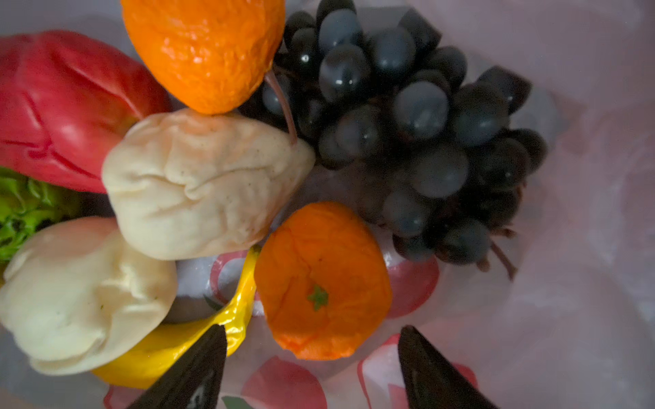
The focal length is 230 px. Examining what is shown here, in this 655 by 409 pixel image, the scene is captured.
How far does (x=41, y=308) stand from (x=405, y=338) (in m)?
0.143

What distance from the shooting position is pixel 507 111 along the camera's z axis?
0.237ft

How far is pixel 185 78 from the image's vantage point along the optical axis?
0.077 metres

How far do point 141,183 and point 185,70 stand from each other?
40 millimetres

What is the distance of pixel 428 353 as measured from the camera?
74mm

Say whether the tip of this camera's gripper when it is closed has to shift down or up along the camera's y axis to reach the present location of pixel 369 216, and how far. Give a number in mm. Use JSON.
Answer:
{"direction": "up", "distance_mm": 45}

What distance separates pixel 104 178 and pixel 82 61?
4.4 centimetres

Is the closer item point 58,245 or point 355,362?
point 58,245

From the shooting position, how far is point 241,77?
80 mm

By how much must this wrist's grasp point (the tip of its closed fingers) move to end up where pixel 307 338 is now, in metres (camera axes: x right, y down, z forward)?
(-0.001, 0.002, 0.003)

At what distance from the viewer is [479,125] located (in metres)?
0.072

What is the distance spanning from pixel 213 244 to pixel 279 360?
0.327 ft

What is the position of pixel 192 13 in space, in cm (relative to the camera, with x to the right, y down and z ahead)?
(-3.4, -5.1, 6.5)

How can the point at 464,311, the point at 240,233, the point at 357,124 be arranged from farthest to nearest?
the point at 464,311
the point at 240,233
the point at 357,124

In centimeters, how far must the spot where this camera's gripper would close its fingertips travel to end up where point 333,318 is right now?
1.1

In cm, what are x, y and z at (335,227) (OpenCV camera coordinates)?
(1.0, 0.9, 9.9)

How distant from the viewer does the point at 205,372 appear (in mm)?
72

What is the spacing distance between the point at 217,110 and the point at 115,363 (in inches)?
5.82

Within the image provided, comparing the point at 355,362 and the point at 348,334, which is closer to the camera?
the point at 348,334

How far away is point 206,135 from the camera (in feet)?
0.289

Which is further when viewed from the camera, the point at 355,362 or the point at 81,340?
the point at 355,362

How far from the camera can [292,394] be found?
0.154 meters

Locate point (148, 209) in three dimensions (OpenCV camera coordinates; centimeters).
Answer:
(-5.9, 0.1, 8.3)

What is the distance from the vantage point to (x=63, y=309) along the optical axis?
0.093 m

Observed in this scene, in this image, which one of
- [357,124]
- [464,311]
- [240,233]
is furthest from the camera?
[464,311]

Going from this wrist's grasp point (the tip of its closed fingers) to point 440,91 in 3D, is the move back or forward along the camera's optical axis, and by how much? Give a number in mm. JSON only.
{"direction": "back", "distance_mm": 25}

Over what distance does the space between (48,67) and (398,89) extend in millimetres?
127
